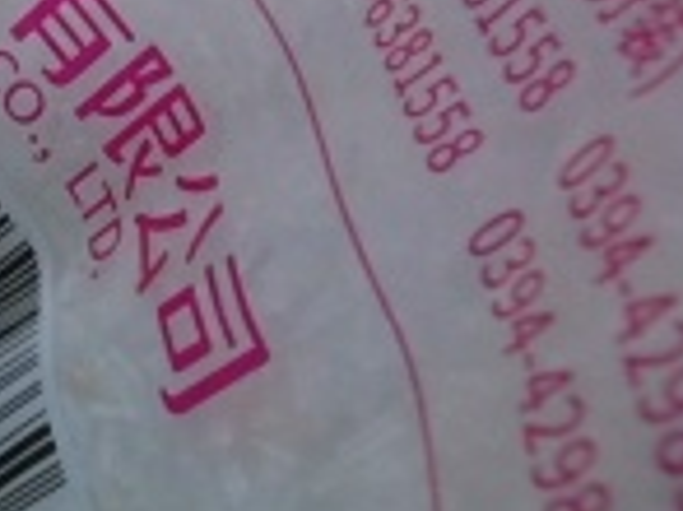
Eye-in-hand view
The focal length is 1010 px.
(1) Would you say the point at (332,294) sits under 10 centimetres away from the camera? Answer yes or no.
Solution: Yes.
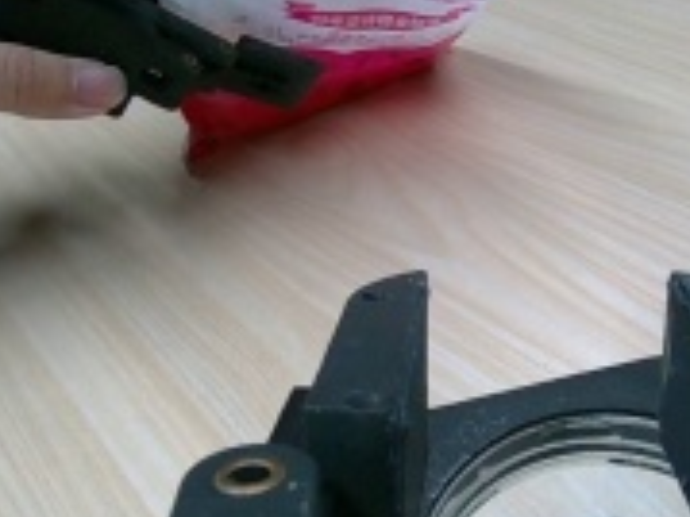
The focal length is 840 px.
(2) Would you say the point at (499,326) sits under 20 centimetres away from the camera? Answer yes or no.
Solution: No.
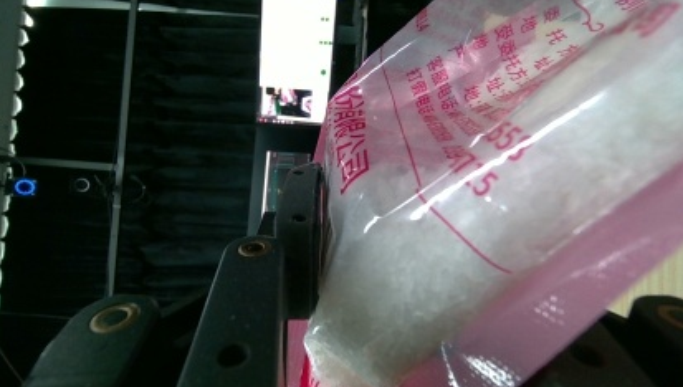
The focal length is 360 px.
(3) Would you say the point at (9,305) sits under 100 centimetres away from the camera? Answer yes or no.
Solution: No.
